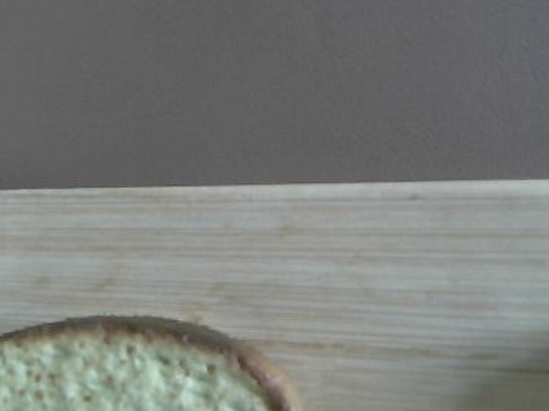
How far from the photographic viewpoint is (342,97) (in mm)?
189

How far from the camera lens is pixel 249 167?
0.194m

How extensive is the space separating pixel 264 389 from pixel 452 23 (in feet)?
0.348

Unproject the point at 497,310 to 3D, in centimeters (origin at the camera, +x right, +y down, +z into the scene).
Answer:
(5.3, 2.5, 16.9)

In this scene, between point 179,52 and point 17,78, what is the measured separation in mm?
56

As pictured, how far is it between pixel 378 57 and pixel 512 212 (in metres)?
0.054

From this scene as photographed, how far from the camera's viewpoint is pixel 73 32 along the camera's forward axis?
211mm

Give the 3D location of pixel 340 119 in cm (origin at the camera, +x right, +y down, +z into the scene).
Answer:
(1.8, -2.4, 18.9)

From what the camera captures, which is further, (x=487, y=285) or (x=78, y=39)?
(x=78, y=39)

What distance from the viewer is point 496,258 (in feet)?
0.557

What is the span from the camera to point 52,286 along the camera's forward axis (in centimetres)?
19.9

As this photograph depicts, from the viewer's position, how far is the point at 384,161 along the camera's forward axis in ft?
0.607

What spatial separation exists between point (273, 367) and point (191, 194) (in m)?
0.052

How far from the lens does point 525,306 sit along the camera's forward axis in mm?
167

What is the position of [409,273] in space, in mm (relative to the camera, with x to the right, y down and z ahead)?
(33, 17, 174)

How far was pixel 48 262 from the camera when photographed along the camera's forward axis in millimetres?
200

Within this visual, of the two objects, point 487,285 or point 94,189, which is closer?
point 487,285

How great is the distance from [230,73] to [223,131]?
17 millimetres

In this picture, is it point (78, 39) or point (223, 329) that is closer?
point (223, 329)

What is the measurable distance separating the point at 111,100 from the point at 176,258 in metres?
0.054

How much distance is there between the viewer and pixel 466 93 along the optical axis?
18.1cm
